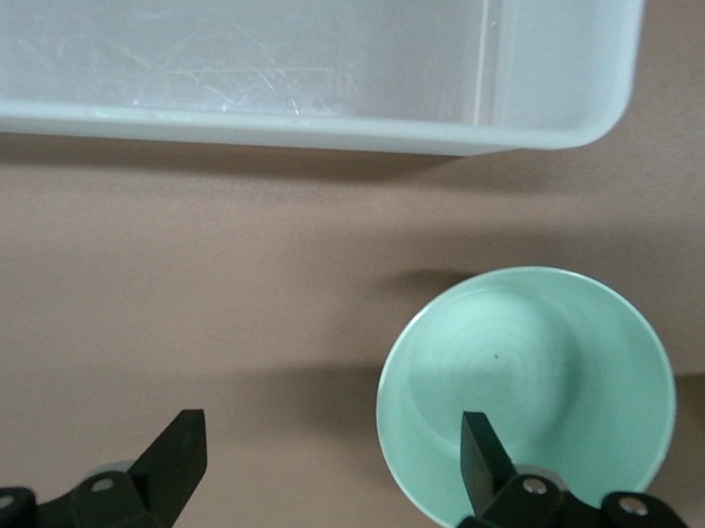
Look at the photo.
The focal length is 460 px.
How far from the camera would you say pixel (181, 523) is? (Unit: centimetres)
24.3 centimeters
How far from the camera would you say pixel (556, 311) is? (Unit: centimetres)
21.6 centimeters
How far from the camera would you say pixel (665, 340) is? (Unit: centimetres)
22.3 centimeters
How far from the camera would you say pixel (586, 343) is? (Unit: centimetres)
21.3 centimeters
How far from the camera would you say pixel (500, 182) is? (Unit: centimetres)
21.6 centimeters
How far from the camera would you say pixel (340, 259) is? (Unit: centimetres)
22.3 centimeters
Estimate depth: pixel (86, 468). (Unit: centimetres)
24.2 centimeters
